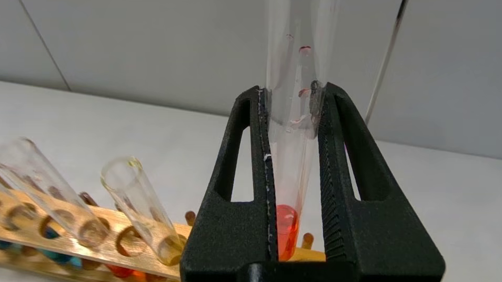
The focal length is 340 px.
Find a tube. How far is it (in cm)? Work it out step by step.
Pixel: (126, 182)
Edges: (131, 221), (159, 201)
Span in the image = sqrt((159 - 131)^2 + (221 - 201)^2) = 34 px
Physical span: about 1.7 cm
Depth = focal length * physical span / span in the image = 340 * 1.7 / 34 = 17.0 cm
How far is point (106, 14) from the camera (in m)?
0.368
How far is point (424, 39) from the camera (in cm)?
30.6
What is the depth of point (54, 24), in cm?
39.5
